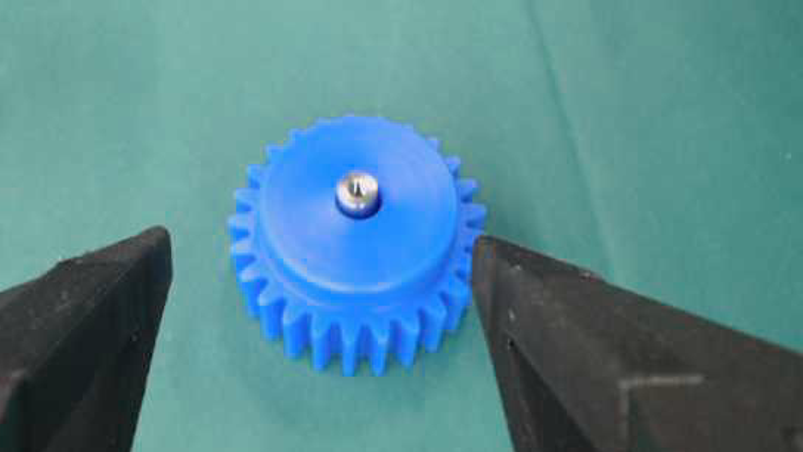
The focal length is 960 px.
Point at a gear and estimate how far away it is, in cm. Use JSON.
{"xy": [353, 263], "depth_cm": 27.0}
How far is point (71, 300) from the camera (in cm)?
11.6
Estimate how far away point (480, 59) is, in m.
0.356
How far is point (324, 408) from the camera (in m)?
0.295
